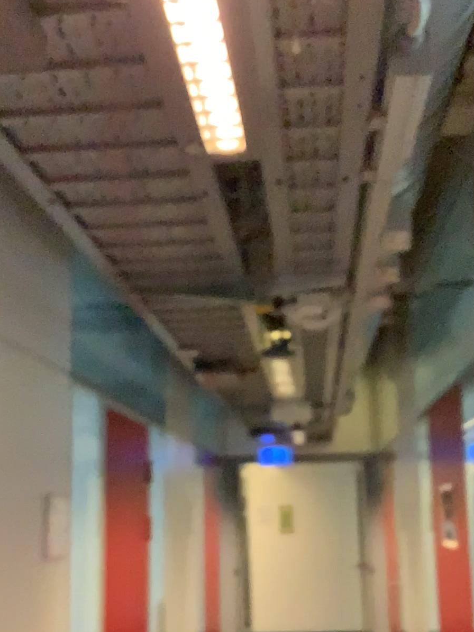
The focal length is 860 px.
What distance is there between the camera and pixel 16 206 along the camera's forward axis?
2.66 meters

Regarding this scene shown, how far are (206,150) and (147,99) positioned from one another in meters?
0.18

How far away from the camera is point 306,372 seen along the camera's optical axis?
4.07 meters

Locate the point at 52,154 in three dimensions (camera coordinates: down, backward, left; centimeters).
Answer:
(-31, -173, 36)

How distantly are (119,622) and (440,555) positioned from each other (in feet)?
4.90

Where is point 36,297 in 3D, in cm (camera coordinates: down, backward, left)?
(-6, -281, 65)

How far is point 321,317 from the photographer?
10.0 ft

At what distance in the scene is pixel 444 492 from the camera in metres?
3.90

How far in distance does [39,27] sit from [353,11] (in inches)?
17.3

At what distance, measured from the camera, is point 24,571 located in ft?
8.42

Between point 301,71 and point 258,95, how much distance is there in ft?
0.29

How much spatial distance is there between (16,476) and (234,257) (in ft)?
3.02

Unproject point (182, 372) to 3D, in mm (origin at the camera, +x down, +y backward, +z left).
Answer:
(274, -4112, 260)

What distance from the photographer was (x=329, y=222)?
2.10m

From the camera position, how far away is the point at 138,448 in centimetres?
431

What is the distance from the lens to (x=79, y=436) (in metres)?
3.28

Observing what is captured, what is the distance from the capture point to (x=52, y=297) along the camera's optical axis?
297 centimetres
